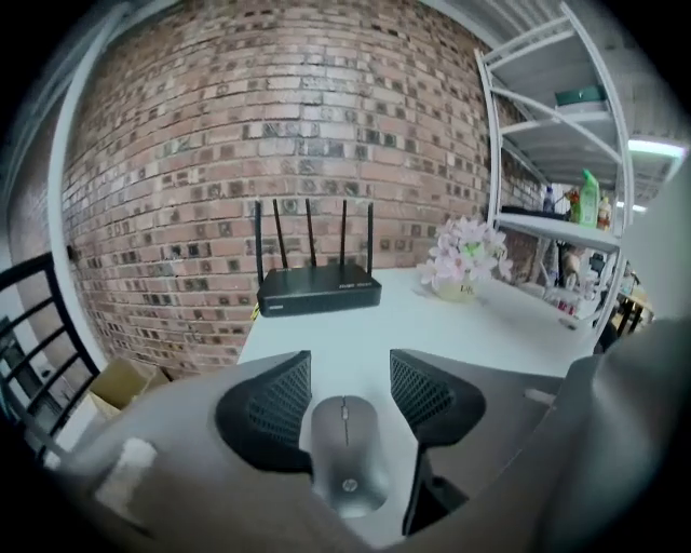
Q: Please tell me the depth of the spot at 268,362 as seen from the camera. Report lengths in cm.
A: 7.4
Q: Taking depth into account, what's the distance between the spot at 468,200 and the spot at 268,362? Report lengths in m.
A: 0.852
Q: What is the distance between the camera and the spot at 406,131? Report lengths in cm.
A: 45.3
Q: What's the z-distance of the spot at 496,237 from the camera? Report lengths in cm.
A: 29.4
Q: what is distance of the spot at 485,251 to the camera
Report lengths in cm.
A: 28.7
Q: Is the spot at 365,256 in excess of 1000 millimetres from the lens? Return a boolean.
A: false
